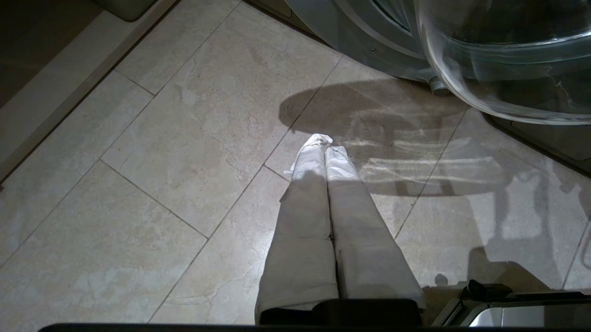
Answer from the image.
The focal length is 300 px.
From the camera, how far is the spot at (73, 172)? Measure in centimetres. 73.4 centimetres
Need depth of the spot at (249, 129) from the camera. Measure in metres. 0.750 metres
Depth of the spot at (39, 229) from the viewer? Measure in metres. 0.696 metres
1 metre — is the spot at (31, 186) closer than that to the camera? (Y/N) Y
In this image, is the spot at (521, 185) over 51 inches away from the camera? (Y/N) N
